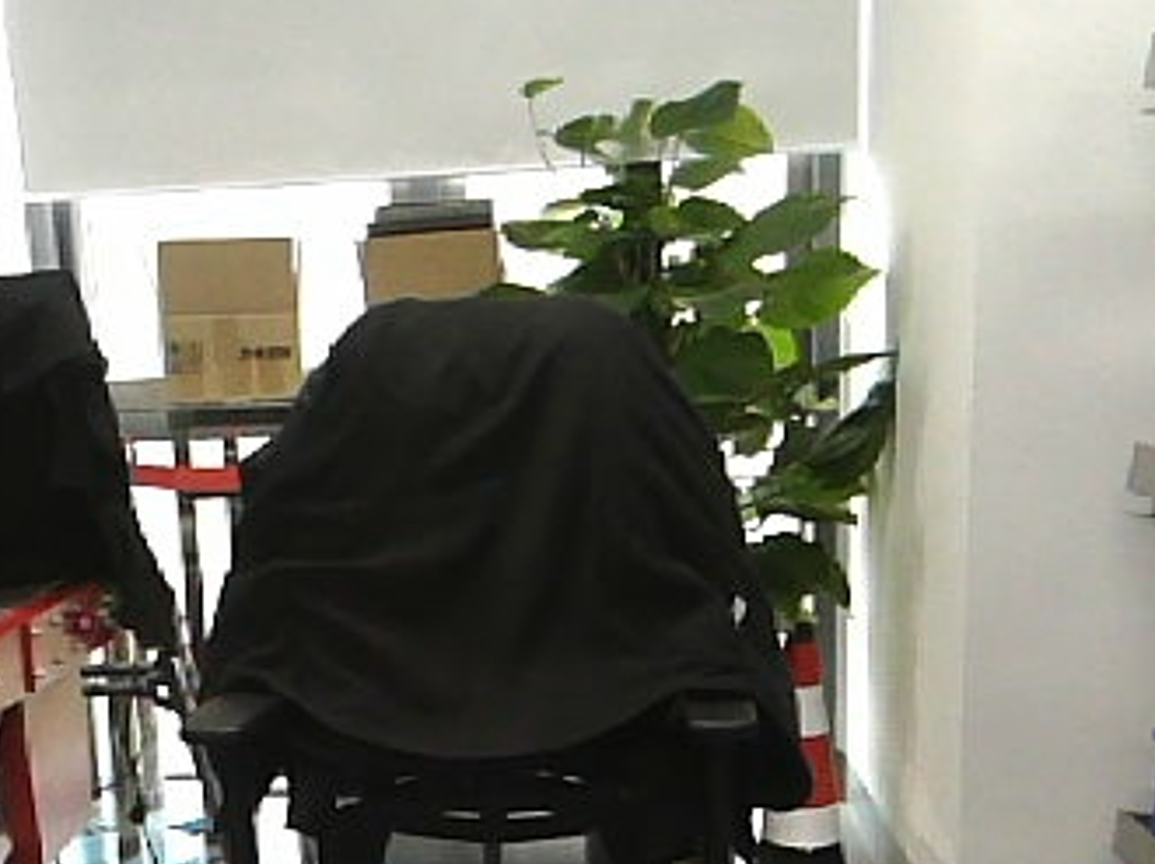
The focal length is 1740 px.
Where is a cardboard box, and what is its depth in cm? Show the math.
Pixel: (225, 292)
Opposite edges: (226, 243), (233, 397)
Span in pixels = sqrt((233 - 226)^2 + (397 - 243)^2) = 154 px
Physical span ≈ 24.6 cm
Depth = focal length * physical span / span in pixels = 1740 * 24.6 / 154 = 277.9 cm
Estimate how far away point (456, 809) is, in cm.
197.3
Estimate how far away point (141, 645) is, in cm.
242.3
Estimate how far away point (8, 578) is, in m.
2.270
